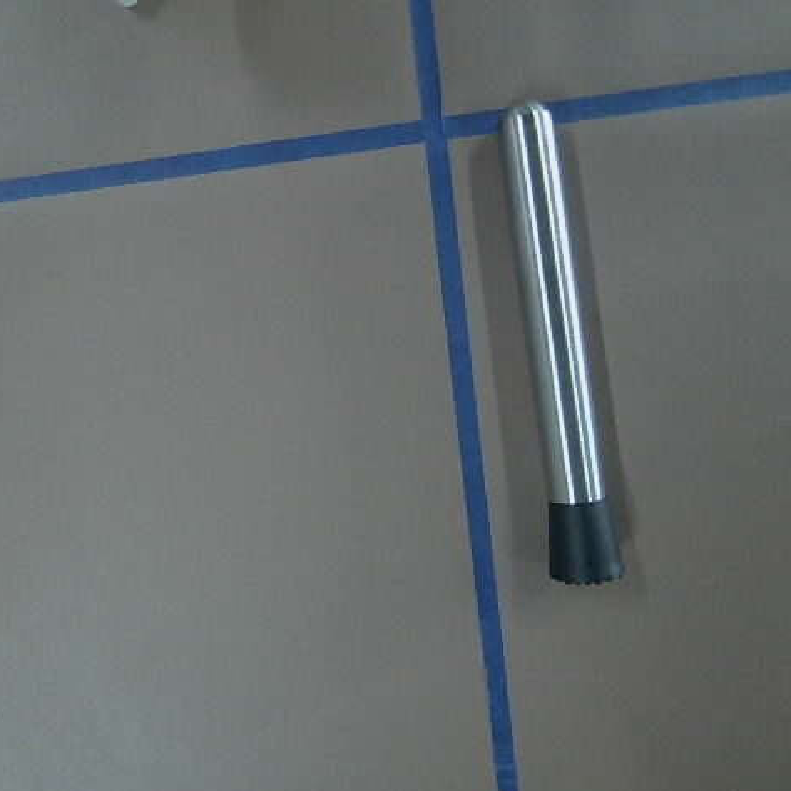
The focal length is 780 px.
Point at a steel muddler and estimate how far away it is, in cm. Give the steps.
Pixel: (561, 352)
Edge pixels: (515, 106), (588, 584)
Apparent size = √((588 − 515)² + (584 − 106)²) = 484 px
True size ≈ 21.2 cm
Depth = focal length × true size / apparent size = 780 × 21.2 / 484 = 34.2 cm
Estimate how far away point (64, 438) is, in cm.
37.1
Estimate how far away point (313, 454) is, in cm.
36.5
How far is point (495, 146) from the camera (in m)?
0.347
